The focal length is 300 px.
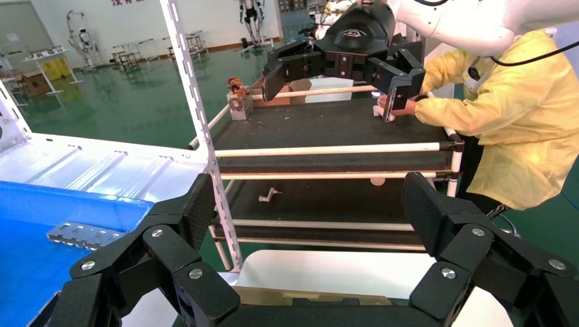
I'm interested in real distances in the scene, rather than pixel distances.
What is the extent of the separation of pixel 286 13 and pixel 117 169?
289.47 inches

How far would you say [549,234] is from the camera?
1.959 meters

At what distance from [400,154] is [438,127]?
0.326 metres

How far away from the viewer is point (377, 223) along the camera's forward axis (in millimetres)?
1307

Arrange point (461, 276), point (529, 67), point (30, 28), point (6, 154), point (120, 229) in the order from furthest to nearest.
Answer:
point (30, 28) → point (529, 67) → point (6, 154) → point (120, 229) → point (461, 276)

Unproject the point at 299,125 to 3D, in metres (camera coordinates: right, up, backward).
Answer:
(0.045, 0.206, -1.454)

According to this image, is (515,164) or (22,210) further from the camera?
(515,164)

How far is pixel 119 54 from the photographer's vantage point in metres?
7.278

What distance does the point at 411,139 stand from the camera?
1300mm

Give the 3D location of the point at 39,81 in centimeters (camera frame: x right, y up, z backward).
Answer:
(-541.4, 185.5, -635.0)

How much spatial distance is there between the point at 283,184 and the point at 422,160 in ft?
2.468

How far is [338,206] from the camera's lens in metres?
1.450

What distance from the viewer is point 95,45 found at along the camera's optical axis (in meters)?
7.223

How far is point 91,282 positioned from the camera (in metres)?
0.086

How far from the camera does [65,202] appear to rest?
0.474 metres

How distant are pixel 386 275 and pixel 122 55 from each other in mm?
8470

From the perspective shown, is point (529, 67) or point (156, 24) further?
point (156, 24)

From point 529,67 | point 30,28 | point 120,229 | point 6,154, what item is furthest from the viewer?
point 30,28

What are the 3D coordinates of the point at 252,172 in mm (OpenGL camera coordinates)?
(-156, -20, -1229)

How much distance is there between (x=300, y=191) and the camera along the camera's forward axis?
63.02 inches

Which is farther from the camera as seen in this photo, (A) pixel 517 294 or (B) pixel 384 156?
(B) pixel 384 156

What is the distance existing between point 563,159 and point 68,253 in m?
1.874

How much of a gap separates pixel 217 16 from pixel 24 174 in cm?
757.5
